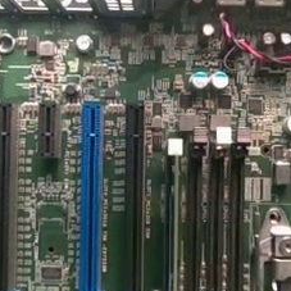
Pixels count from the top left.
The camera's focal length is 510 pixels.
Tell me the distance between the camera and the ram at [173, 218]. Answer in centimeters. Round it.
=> Roughly 24 cm
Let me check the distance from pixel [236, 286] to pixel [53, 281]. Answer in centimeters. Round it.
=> Roughly 9 cm
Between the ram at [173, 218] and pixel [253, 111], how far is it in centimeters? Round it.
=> Roughly 6 cm
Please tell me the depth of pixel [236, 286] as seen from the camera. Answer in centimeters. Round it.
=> Roughly 24 cm
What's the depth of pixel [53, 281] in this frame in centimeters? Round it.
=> Roughly 25 cm
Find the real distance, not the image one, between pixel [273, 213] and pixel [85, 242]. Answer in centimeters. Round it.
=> Roughly 9 cm
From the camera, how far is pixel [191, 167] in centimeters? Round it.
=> Roughly 24 cm
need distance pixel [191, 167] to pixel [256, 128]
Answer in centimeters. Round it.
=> Roughly 4 cm
